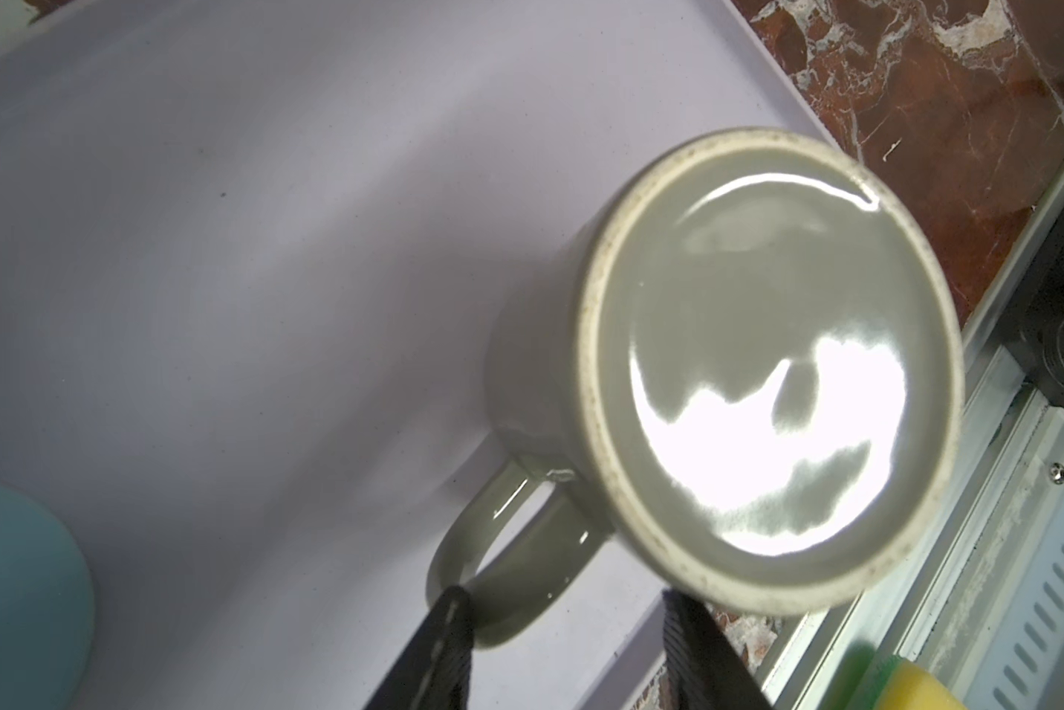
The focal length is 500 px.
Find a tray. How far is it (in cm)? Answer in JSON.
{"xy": [209, 217], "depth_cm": 16.2}
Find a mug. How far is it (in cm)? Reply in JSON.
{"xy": [724, 366], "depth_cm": 8.3}
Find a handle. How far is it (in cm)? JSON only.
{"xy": [521, 583], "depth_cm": 9.2}
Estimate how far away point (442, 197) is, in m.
0.183
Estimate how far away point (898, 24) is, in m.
0.257
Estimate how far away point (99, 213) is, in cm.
15.4
